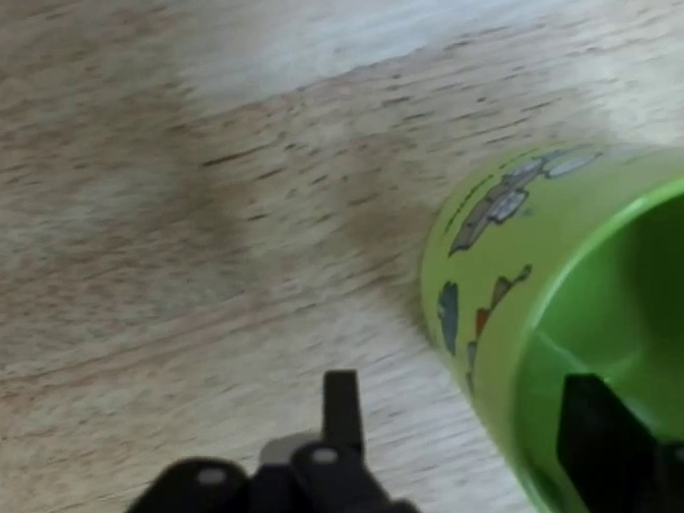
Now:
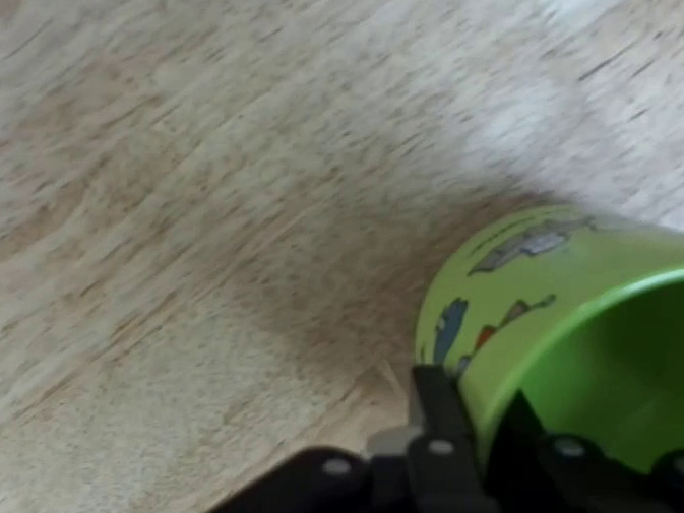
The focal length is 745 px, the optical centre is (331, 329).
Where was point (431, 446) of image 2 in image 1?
on the gripper
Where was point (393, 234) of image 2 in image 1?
out of view
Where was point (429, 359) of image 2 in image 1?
moved
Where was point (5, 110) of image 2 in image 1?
out of view
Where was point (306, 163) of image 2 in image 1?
out of view
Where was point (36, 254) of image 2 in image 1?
out of view
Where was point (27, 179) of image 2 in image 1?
out of view
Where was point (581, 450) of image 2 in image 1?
on the gripper
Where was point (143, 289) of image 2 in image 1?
out of view
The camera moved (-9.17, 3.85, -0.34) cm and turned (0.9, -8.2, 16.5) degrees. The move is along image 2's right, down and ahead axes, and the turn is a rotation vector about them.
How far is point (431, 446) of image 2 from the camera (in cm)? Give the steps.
In image 1: it moves with the camera, so can't triangulate
Estimated depth: about 12.9 cm
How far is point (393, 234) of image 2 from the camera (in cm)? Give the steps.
In image 1: out of view, so can't triangulate
Estimated depth: about 23.5 cm
